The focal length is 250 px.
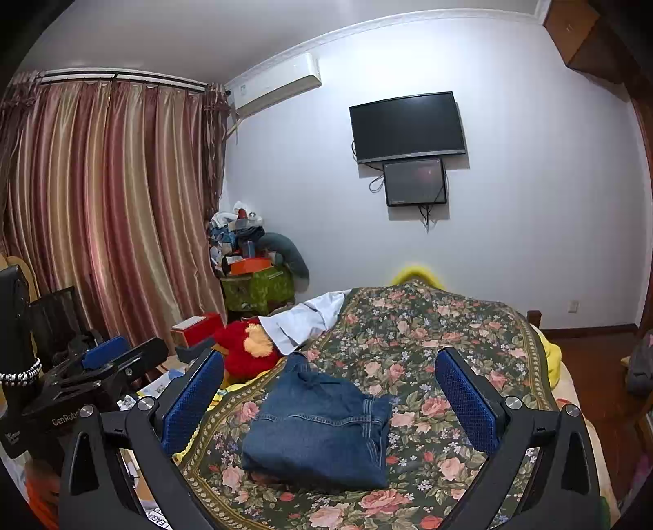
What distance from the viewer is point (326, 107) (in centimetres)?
161.2

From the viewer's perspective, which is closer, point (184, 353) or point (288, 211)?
point (184, 353)

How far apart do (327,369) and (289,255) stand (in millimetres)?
1337

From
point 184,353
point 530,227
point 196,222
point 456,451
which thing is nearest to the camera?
point 456,451

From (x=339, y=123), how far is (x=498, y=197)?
1226mm

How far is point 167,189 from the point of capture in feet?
5.242

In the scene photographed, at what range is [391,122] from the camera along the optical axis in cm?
140.0

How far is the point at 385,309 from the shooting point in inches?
36.41

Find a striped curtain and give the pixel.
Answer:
[102,203]

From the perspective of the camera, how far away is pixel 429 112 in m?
1.267

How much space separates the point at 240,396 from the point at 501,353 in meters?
0.680

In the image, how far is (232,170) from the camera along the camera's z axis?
2163mm

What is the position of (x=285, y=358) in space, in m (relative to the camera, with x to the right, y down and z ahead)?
(-0.128, 0.251, 0.713)

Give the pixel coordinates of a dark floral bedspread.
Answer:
(449,326)

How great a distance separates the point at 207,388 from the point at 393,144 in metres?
1.695

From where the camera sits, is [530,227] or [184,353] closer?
[184,353]

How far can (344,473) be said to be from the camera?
0.273m

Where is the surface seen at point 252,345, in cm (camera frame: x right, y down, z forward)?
(-25.7, 23.7, 78.9)

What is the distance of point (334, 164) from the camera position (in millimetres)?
1724

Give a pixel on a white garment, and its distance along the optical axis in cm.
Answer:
(309, 321), 94.2 cm
